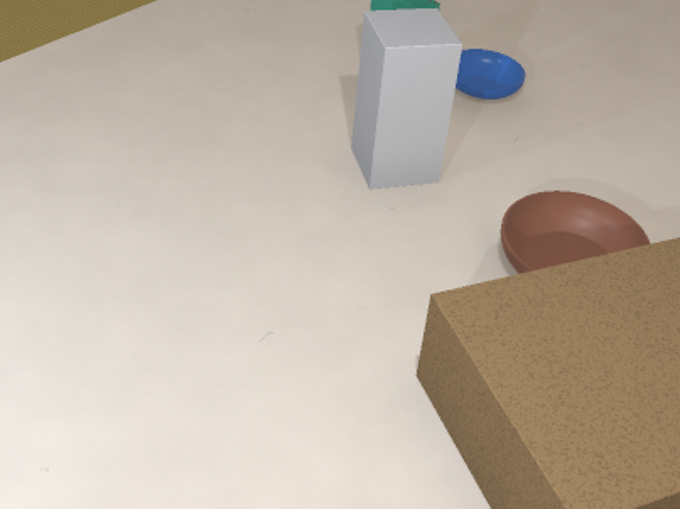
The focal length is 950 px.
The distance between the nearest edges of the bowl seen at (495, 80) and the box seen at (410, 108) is 88 mm.
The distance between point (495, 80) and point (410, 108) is 235 mm.
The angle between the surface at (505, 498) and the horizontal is 90 deg.
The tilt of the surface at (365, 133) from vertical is 0 deg.
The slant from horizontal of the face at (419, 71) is 90 deg.
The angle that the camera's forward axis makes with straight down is 48 deg.
